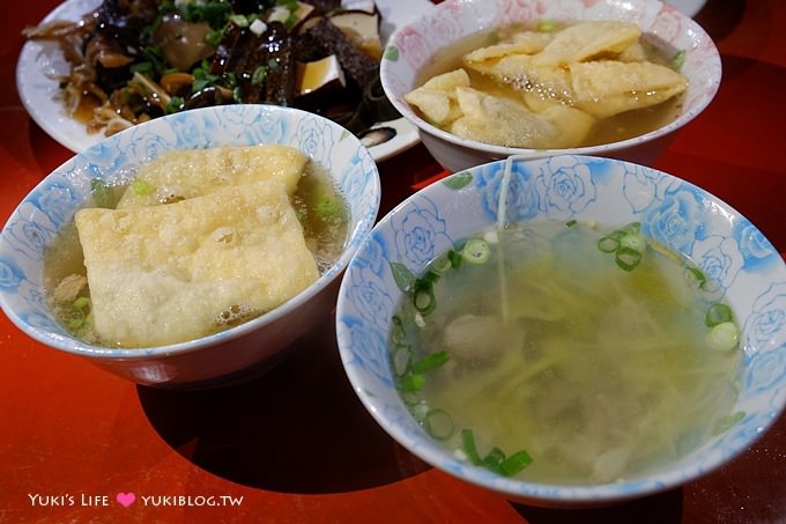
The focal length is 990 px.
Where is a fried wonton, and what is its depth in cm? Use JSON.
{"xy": [193, 264], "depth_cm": 36.8}
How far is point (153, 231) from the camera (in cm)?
37.7
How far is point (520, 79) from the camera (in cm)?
45.2
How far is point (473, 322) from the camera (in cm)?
34.0
